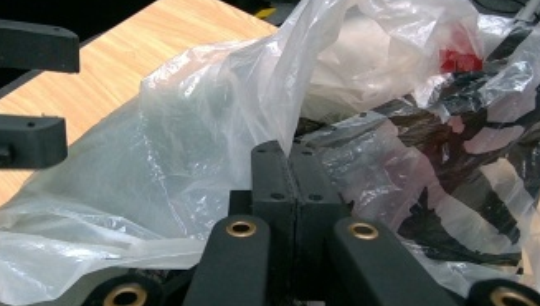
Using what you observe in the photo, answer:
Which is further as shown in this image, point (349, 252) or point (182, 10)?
point (182, 10)

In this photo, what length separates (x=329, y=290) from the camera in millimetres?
79

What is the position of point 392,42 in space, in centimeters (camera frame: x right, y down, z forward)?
(5.5, -5.0, 16.5)

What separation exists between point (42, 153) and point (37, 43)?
0.08m

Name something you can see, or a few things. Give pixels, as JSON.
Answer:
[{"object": "clear plastic bag", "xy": [217, 114]}]

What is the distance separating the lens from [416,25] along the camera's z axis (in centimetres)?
16.5

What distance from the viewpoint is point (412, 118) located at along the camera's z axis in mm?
141

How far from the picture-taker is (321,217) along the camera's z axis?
80mm

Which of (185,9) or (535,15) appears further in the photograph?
(535,15)

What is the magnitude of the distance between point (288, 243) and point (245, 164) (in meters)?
0.06

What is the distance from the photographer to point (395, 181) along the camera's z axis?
0.15 m

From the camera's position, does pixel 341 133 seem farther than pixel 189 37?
No

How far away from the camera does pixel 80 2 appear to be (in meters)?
1.14

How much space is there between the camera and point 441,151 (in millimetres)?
151

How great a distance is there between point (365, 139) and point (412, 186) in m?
0.03

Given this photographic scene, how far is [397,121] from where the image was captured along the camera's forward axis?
0.14m

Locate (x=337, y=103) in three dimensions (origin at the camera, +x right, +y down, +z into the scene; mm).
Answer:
(31, -23, 167)
